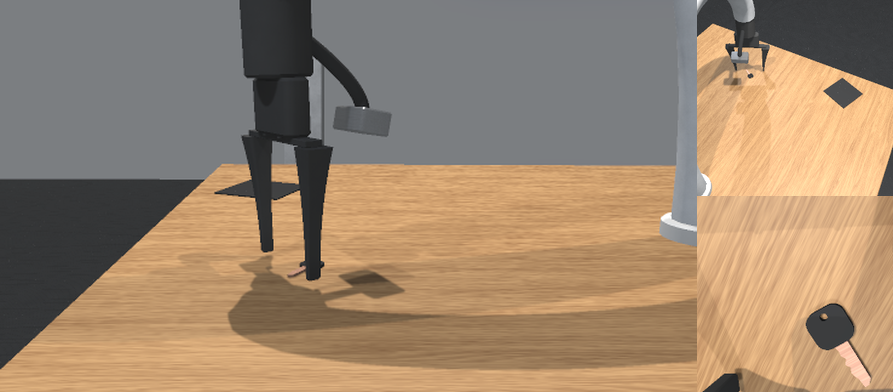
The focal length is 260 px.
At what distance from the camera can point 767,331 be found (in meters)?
0.145

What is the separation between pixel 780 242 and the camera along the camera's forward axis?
0.438ft

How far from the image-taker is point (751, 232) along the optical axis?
0.136 m

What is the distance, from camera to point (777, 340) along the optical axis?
0.473 feet

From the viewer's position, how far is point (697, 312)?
15.1 cm

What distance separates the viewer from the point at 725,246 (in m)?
0.140

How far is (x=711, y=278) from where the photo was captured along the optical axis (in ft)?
0.477
